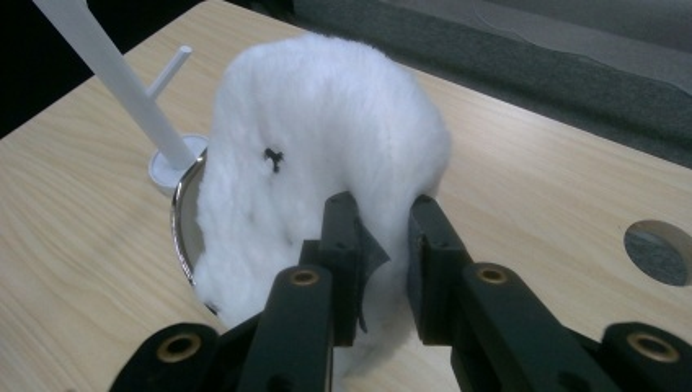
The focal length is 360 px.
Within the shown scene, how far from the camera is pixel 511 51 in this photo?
133.2cm

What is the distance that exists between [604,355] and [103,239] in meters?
0.329

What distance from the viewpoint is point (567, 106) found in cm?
118.1

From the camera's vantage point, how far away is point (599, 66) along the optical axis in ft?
4.121

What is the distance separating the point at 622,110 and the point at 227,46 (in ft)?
4.220

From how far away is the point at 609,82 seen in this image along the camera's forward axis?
1214 millimetres

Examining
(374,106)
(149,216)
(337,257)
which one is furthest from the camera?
(149,216)

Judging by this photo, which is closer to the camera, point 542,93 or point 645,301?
point 645,301

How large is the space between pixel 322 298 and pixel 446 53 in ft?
4.819

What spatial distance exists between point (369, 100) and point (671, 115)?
1475mm

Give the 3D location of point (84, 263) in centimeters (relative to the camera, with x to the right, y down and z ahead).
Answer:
(-20.4, 5.3, 27.5)

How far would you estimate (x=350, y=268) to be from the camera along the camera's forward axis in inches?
3.03

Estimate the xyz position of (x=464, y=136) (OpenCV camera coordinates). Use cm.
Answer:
(10.5, -5.3, 31.4)

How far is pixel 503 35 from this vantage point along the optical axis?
1383mm

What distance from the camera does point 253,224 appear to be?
0.504 ft

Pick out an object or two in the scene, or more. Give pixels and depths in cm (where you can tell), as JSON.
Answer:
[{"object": "white stand", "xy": [105, 74], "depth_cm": 21.8}, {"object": "white plush toy", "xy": [327, 139]}, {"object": "metal bowl", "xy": [180, 213], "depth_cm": 19.3}]

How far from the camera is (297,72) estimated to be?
0.117 meters

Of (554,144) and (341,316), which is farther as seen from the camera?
(554,144)
